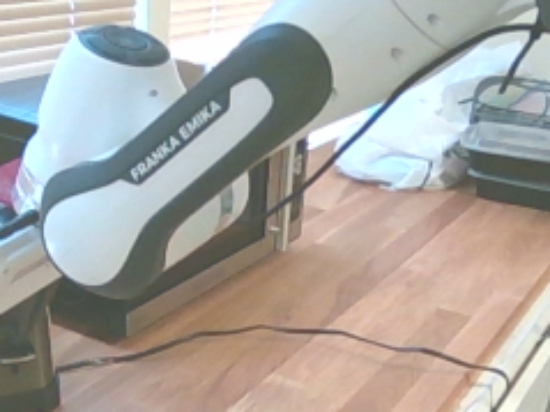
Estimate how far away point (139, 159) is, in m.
0.592
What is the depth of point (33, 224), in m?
0.755
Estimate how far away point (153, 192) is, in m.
0.598
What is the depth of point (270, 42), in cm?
54.2
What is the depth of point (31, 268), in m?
0.783
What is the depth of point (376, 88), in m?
0.566
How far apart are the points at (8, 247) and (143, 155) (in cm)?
20.8
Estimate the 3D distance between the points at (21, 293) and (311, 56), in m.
0.381
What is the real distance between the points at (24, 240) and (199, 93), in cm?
26.2
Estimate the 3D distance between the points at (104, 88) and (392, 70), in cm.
23.2
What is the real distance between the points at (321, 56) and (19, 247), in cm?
33.1
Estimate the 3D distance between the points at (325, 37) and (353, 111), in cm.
5.5
